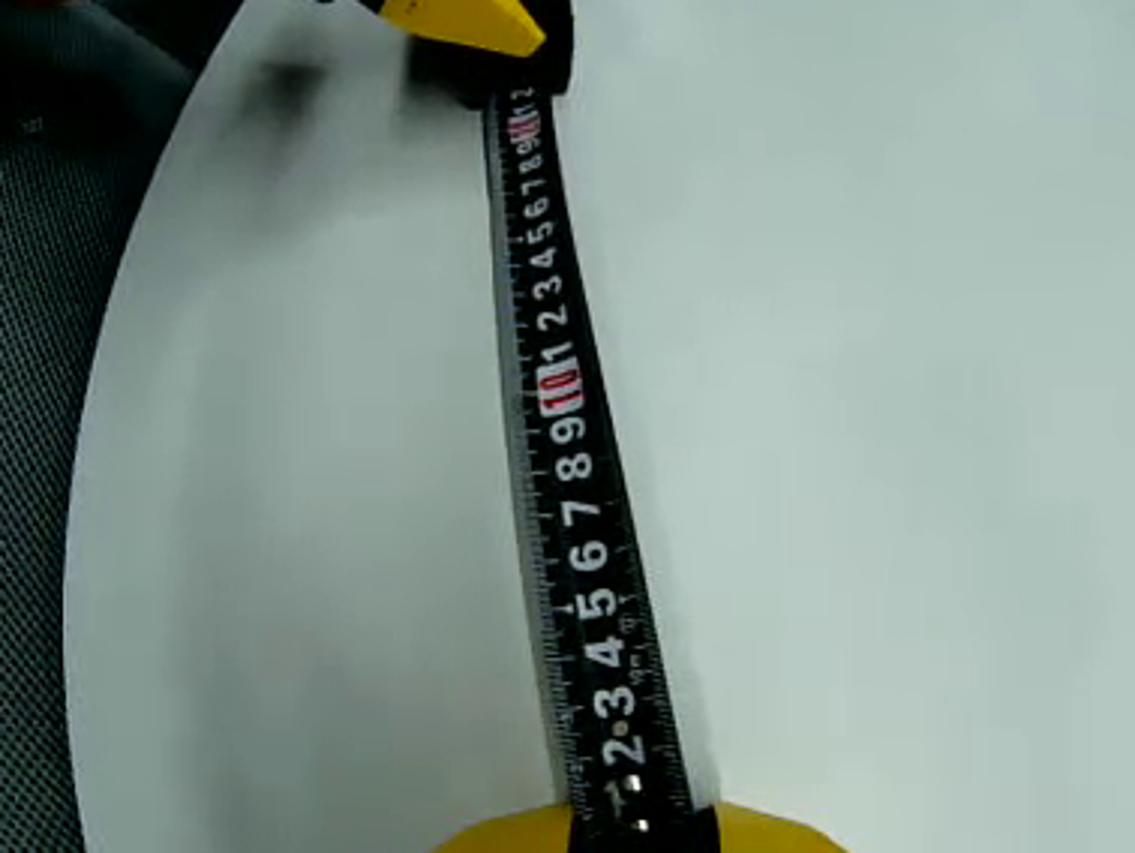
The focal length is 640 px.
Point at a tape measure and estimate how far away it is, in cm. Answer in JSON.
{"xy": [599, 659], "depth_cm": 11.5}
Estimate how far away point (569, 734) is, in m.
0.11
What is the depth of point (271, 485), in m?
0.15
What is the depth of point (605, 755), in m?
0.11
